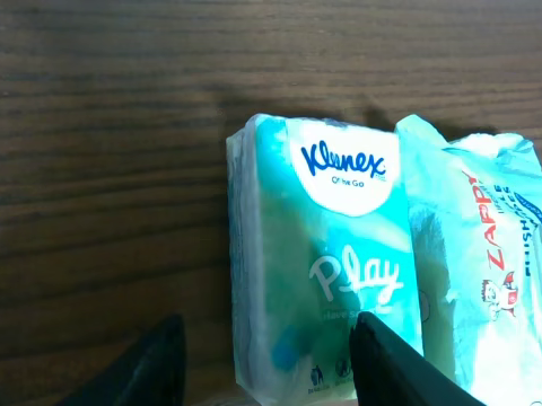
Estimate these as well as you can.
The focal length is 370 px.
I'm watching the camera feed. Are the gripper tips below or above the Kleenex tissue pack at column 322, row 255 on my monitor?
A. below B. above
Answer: A
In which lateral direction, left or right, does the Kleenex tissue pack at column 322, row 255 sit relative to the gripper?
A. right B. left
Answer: A
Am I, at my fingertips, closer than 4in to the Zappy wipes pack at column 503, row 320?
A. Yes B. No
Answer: A
